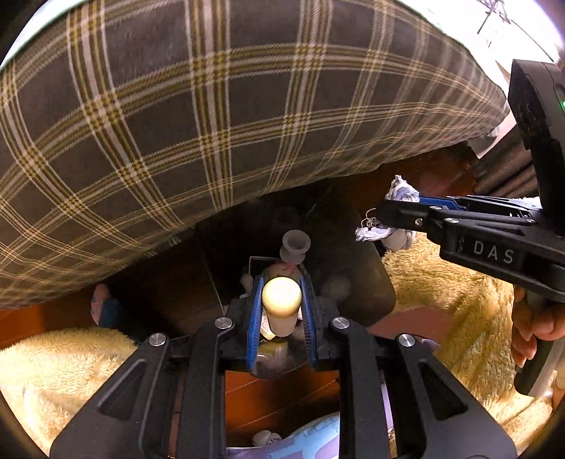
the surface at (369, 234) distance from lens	14.0cm.
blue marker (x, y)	Not in this picture.
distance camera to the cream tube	10.1cm.
